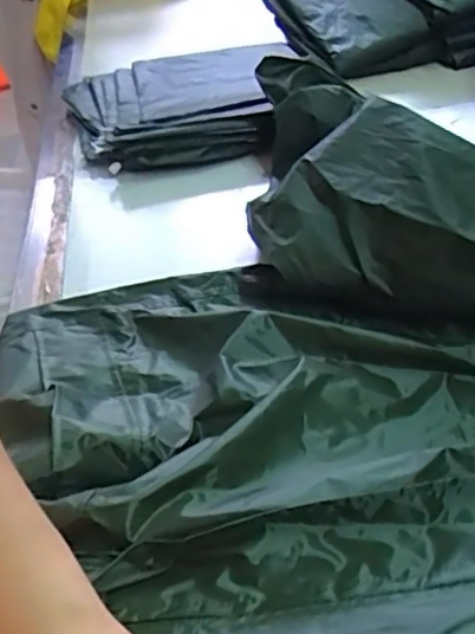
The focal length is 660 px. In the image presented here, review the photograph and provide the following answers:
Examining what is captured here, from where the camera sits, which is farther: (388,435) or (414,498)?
(388,435)

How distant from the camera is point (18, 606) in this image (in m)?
0.247

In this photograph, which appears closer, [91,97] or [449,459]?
[449,459]

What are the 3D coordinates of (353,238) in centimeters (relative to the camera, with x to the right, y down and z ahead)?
(9.4, -6.3, 52.5)

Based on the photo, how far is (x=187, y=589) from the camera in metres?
0.386

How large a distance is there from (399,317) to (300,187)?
142mm

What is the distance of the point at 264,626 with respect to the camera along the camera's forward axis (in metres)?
0.358

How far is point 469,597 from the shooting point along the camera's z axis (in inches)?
13.87

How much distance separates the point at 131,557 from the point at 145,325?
23.2 centimetres

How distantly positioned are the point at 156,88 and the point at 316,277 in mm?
607

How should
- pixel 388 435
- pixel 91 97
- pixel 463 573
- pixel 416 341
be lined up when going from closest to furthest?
pixel 463 573 → pixel 388 435 → pixel 416 341 → pixel 91 97

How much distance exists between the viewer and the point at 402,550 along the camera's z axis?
383 mm

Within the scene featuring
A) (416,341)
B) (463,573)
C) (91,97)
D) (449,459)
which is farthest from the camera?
(91,97)

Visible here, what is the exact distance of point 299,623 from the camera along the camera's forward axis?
14.02 inches

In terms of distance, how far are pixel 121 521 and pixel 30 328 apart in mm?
261

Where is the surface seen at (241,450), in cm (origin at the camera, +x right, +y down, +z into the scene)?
(0.3, 8.6, 42.4)

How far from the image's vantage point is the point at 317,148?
57.9 centimetres

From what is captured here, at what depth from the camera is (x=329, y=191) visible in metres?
0.552

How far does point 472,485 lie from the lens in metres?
0.398

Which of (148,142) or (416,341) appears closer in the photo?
(416,341)

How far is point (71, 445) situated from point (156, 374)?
0.369ft

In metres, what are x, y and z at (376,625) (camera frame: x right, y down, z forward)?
(0.075, 0.167, 0.345)

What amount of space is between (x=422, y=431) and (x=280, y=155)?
45.9 cm
